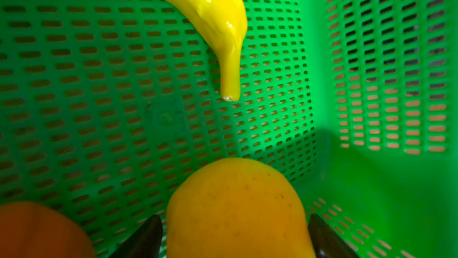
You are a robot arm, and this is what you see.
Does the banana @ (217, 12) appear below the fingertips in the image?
no
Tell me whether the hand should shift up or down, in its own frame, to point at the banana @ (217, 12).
up
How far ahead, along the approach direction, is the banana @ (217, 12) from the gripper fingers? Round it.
5 cm
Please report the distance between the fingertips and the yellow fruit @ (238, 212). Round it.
3 cm
